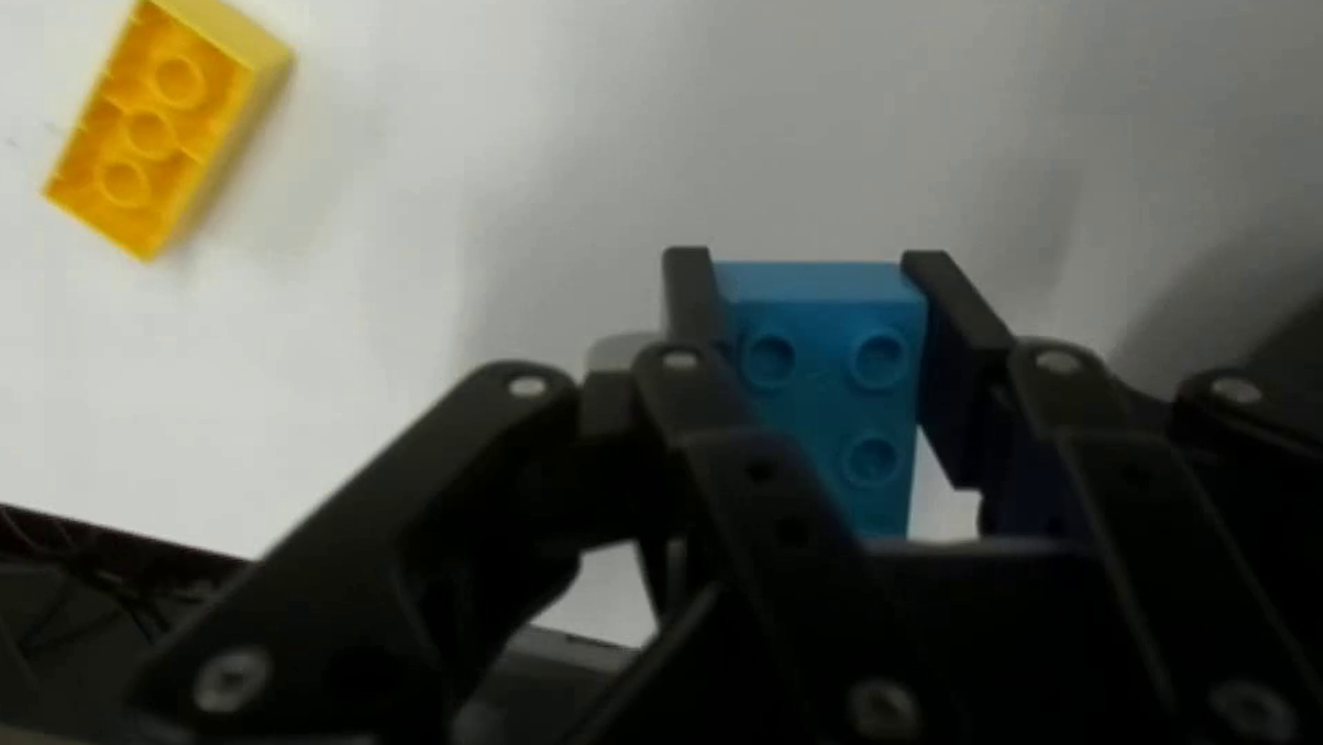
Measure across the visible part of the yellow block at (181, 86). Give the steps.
True span ≈ 6.6 cm
Endpoints: (94, 229), (232, 5)
Apparent span = √((232 − 94)² + (229 − 5)²) = 263 px
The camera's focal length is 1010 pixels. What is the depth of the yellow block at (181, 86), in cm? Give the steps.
Distance = focal length × true span ÷ apparent span = 1010 × 6.6 ÷ 263 = 25.3 cm
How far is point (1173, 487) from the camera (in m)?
0.10
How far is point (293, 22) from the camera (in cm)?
24.8
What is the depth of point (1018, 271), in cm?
24.8
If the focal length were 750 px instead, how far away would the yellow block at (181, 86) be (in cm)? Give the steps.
Distance = focal length × true span ÷ apparent span = 750 × 6.6 ÷ 263 = 18.8 cm
